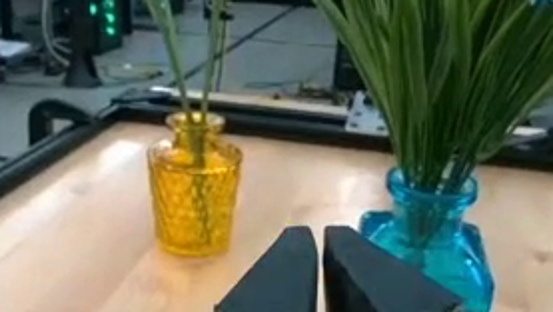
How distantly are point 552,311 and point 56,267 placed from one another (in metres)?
0.359

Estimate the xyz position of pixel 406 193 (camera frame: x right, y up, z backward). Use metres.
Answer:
(0.064, -0.018, -0.324)

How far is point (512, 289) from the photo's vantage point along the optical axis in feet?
1.590

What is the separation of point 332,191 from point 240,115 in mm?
219

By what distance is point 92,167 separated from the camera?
664 millimetres

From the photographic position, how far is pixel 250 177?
2.186ft

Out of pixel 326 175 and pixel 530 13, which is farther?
pixel 326 175

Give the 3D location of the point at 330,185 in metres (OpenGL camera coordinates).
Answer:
(0.054, -0.029, -0.655)

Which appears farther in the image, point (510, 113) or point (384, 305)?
point (510, 113)

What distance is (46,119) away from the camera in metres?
0.752

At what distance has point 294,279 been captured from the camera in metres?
0.083

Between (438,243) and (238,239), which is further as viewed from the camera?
(238,239)

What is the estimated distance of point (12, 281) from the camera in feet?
1.485

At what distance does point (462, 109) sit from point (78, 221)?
360 millimetres

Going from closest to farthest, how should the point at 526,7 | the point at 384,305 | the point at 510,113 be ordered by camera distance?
the point at 384,305 < the point at 526,7 < the point at 510,113

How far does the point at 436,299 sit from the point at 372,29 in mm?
239

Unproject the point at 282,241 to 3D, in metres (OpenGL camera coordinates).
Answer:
(0.001, -0.013, -0.099)

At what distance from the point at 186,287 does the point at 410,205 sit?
0.201 meters

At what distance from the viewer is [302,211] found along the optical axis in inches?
23.35

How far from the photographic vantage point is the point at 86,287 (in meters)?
0.451

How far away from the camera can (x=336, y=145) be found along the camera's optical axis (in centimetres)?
77.3

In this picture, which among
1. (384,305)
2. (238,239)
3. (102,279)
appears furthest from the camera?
(238,239)

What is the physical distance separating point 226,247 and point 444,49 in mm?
281
